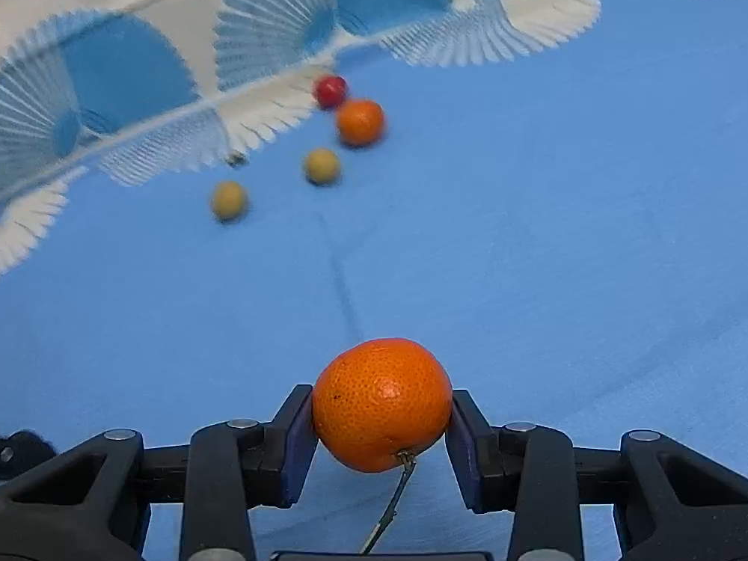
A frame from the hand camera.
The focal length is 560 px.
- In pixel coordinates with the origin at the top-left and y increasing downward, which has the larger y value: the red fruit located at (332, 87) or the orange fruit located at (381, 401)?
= the orange fruit
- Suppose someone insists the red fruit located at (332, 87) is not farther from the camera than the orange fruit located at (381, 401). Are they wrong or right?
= wrong
